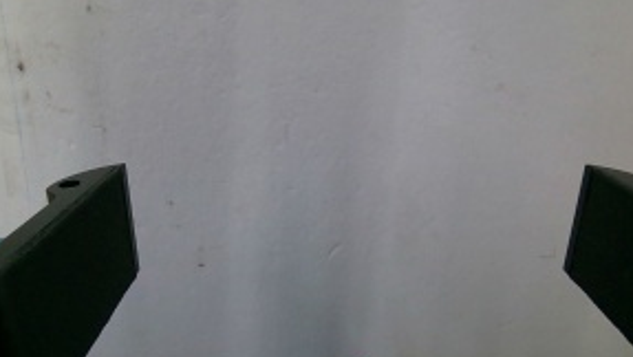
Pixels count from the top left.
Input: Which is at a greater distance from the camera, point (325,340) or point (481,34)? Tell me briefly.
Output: It would be point (325,340).
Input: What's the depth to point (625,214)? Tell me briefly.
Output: That's 3.4 inches.
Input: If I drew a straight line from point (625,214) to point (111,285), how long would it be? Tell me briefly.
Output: Looks like 3.8 inches.
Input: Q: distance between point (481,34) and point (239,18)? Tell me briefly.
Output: approx 4.0 inches
